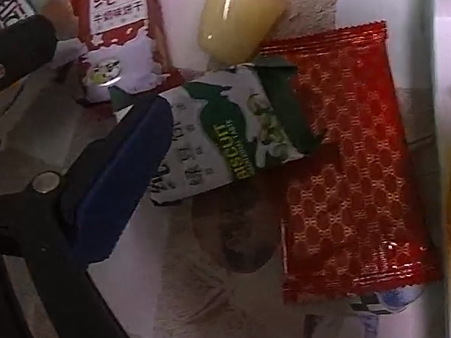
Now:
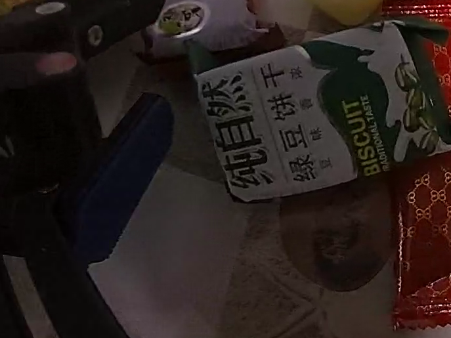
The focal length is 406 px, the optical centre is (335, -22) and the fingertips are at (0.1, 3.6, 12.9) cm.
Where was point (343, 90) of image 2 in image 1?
[214, 117]
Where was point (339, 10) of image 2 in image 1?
[223, 55]
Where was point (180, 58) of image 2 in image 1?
[107, 101]
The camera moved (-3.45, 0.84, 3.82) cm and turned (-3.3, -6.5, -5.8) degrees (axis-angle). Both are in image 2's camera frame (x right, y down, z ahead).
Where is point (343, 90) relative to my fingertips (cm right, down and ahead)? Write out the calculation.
Same point in image 1: (214, 117)
Lens distortion: too large to triangulate
Estimated depth ≈ 10.4 cm
Right of the camera = (x - centre x) · depth / focal length = (343 - 335) · 10.4 / 406 = 0.2 cm
Down from the camera = (y - centre y) · depth / focal length = (90 - (-22)) · 10.4 / 406 = 2.9 cm
Offset = (right, down, depth) - fingertips = (0.2, 2.9, 10.4) - (0.1, 3.6, 12.9) = (0.1, -0.7, -2.5) cm
Between the fingers? maybe
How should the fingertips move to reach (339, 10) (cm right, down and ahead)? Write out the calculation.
Same point in image 1: (223, 55)
Lens distortion: small
Corrected for the turn = (223, 55) rotated by (3.3, 6.5, 5.8) degrees = (266, 20)
Disparity in x = 266 - 339 = -73 px
Pixels from centre = 266 - 335 = -69 px
Depth = (focal length · move right - pixels from centre · move ahead) / disparity = (406 · (-3.45) - (-69) · 3.82) / (-73) = (-1400.7 - (-263.58)) / (-73) = -1137.12 / (-73) = 15.6 cm
Right of the camera = (x - centre x) · depth / focal length = (339 - 335) · 15.6 / 406 = 0.2 cm
Down from the camera = (y - centre y) · depth / focal length = (10 - (-22)) · 15.6 / 406 = 1.2 cm
Offset = (right, down, depth) - fingertips = (0.2, 1.2, 15.6) - (0.1, 3.6, 12.9) = (0.1, -2.4, 2.7) cm
Between the fingers? no
